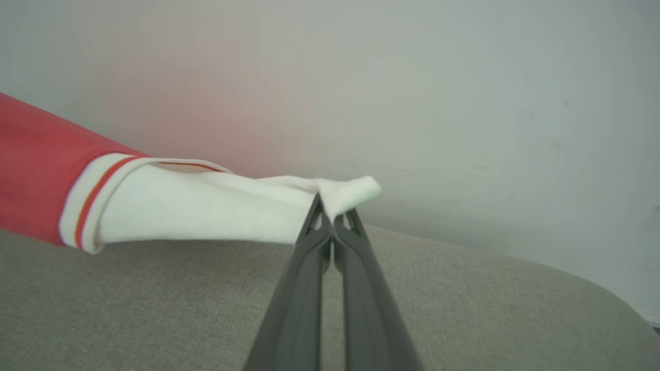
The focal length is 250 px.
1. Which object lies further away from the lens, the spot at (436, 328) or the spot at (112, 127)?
the spot at (112, 127)
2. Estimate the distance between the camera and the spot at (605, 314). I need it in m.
0.243 m
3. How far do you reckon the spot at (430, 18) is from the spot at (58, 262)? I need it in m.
0.410 m
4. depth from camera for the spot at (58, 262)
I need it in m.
0.204 m
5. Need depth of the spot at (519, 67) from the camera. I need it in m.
0.267 m
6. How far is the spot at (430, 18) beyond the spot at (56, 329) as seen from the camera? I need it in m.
0.083 m
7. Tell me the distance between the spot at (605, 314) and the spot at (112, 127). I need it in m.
0.717 m
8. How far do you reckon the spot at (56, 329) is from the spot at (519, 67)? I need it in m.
0.474 m
